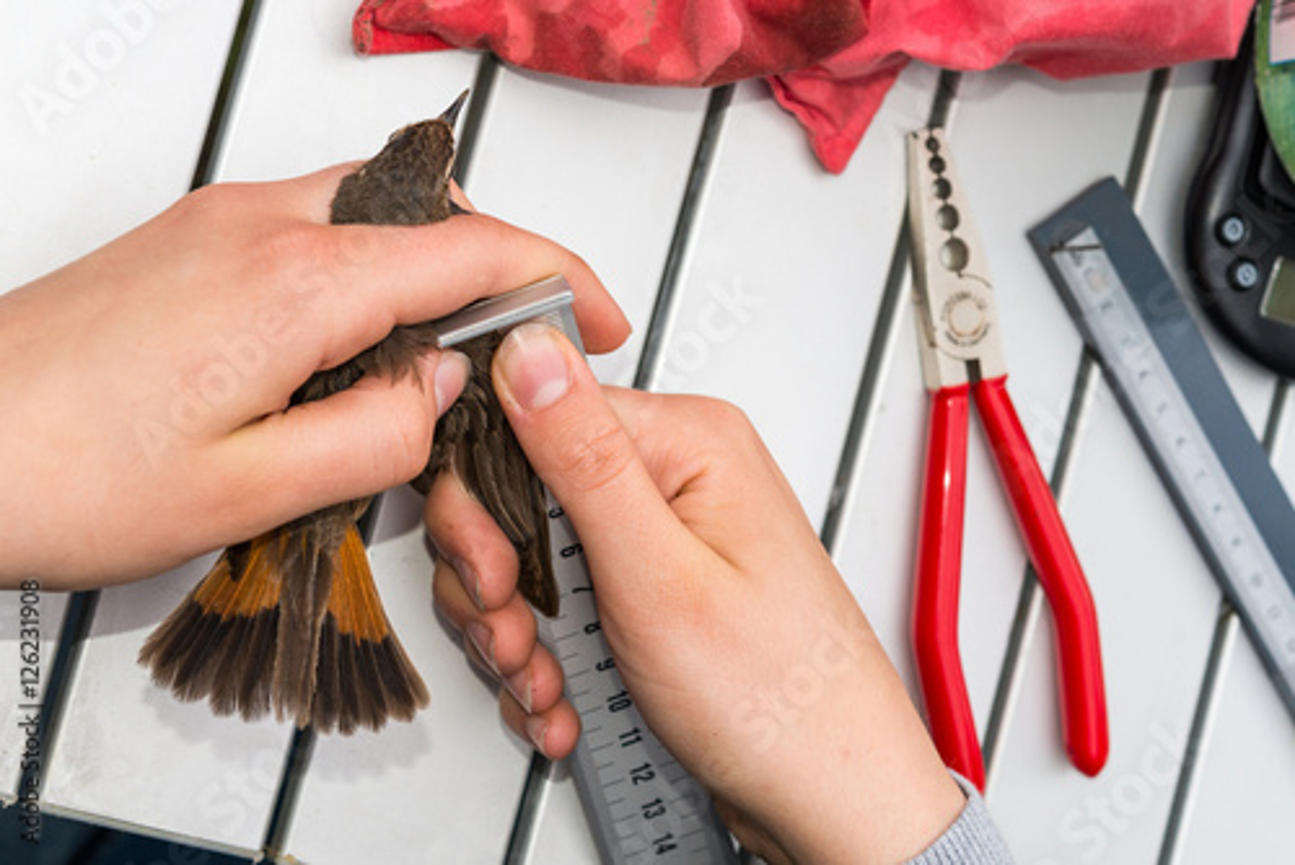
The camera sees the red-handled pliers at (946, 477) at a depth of 18.7 in.
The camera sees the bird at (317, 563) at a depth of 15.9 in.
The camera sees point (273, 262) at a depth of 14.2 in.
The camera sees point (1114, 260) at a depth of 19.8 in.
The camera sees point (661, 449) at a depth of 16.2 in.
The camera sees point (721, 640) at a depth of 15.4 in.
